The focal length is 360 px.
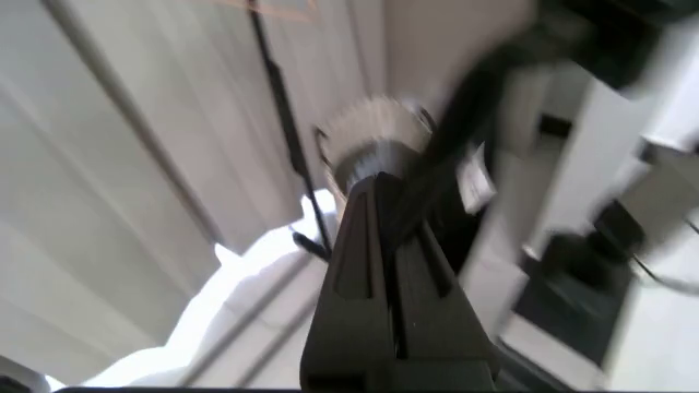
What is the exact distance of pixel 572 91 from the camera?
1510mm

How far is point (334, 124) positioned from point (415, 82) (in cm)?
77.4

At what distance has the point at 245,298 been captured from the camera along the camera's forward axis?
4.043ft

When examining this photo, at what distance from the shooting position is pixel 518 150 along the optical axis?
1603mm

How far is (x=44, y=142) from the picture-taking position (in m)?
0.751

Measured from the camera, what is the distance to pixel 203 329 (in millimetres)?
1166

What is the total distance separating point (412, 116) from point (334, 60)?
17.02 inches

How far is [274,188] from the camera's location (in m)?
1.285

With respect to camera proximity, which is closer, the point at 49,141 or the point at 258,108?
the point at 49,141

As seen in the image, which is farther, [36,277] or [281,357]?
[281,357]

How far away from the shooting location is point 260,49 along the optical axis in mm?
741

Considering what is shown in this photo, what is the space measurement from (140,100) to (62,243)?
1.276 ft

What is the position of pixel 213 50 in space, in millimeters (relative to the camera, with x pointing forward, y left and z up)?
(939, 356, 391)

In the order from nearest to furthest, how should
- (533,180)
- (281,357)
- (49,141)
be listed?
(49,141)
(281,357)
(533,180)

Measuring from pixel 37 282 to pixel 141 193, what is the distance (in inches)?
11.93

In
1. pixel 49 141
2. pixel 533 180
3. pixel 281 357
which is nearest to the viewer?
pixel 49 141

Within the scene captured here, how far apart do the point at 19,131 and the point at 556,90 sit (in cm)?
181.6

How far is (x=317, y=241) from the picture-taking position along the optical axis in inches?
53.32

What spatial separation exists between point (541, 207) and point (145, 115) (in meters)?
1.364

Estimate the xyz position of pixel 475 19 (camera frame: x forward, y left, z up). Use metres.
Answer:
(1.383, -0.500, 0.701)

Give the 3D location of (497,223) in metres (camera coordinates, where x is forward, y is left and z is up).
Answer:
(1.349, -0.569, -0.096)

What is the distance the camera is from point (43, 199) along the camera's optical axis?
2.566 ft
